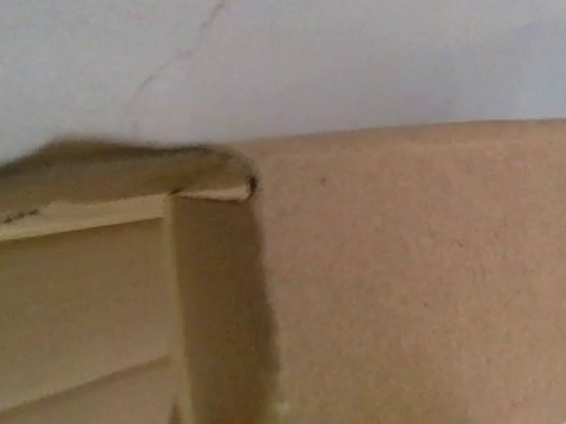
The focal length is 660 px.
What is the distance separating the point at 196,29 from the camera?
24.6 cm

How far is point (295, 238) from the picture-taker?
7.5cm

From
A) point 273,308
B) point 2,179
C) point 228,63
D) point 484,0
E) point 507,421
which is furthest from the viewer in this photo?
point 484,0

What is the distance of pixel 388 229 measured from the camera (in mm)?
85

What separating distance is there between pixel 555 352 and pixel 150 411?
158 millimetres

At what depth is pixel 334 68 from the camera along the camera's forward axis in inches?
11.61

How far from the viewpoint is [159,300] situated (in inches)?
9.22

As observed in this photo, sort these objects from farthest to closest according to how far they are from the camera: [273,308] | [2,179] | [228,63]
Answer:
[228,63]
[2,179]
[273,308]

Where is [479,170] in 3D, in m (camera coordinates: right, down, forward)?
(0.030, -0.006, 0.100)

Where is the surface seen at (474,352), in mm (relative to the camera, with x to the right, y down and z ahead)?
(29, 21, 97)

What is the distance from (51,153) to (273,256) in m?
0.156

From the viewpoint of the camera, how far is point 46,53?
21.0 centimetres

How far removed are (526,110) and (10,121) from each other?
1.039 feet

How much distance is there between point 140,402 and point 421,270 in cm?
16.6

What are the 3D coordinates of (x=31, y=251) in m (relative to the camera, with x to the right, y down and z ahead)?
(-0.076, 0.012, 0.206)

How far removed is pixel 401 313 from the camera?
86mm

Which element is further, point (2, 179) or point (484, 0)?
point (484, 0)

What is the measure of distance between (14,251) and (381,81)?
0.614ft

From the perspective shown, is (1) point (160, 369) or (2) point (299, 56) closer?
(1) point (160, 369)

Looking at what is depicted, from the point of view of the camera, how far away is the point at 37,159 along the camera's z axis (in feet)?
0.681

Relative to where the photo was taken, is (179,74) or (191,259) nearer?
(191,259)

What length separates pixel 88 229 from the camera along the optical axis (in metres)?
0.218

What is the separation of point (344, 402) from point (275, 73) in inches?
8.22
